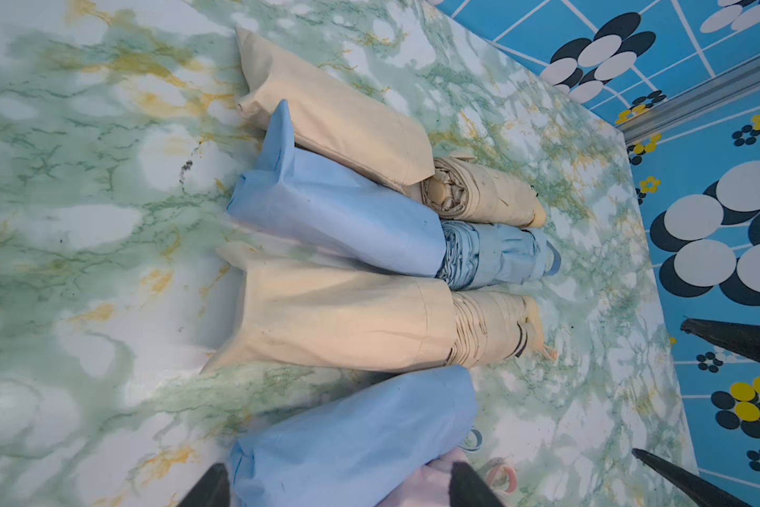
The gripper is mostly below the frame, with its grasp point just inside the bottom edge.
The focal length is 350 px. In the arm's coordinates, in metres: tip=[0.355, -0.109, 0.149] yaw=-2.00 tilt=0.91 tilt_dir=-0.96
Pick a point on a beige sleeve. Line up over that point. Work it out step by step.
Beige sleeve: at (330, 318)
Where the gripper would land: (205, 434)
Error right in the image: about 0.055 m
Error up in the image: about 0.060 m
Image right, in the arm's axes = (cos(yaw), sin(yaw)) = (cos(-2.00), sin(-2.00)) = (-0.416, -0.909)
Image up, in the arm's axes = (-sin(yaw), cos(yaw)) = (0.909, -0.416)
Move = error right * image right + error up * image up = 0.055 * (-0.416, -0.909) + 0.060 * (0.909, -0.416) = (0.032, -0.075) m
New position = tip + move = (0.355, -0.109) + (0.032, -0.075) = (0.387, -0.184) m
Distance to move = sqrt(0.032^2 + (-0.075)^2) = 0.082 m
Lined up to begin with (within 0.02 m)? 0.082 >= 0.02, so no
